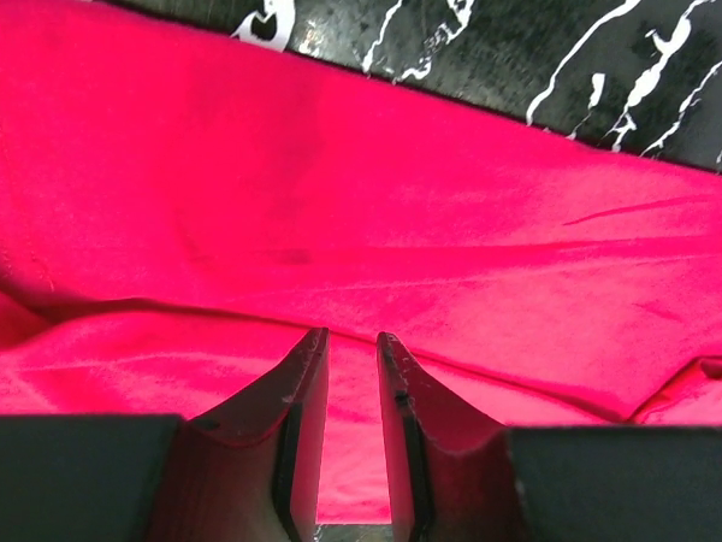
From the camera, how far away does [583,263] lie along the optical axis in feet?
0.674

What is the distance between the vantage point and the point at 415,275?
186 millimetres

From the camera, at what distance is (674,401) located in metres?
0.297

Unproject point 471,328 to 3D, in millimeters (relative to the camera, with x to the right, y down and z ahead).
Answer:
(51, 27, 217)

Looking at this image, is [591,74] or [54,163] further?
[591,74]

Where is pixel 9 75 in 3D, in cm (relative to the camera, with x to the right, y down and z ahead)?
(-8.5, -4.8, 11.3)

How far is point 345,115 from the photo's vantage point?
0.462ft

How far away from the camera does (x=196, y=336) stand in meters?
0.170

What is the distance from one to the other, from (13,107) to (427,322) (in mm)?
160

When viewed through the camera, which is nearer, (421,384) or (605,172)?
(421,384)

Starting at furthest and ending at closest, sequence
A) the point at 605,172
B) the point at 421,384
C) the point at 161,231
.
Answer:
the point at 605,172, the point at 161,231, the point at 421,384

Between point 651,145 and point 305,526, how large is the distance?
7.17 inches

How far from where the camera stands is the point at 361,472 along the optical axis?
0.876ft

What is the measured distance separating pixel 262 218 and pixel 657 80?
5.72 inches

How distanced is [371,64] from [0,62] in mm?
93

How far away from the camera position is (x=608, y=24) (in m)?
0.147

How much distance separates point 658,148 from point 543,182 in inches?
2.00

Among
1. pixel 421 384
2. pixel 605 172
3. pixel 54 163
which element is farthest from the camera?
pixel 605 172

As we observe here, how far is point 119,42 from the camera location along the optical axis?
0.115 m

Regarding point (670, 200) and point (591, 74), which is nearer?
point (591, 74)

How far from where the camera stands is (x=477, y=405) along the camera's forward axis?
0.825ft

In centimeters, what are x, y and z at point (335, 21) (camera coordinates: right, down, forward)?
(-0.7, -6.7, 12.6)

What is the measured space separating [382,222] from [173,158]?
0.232 feet
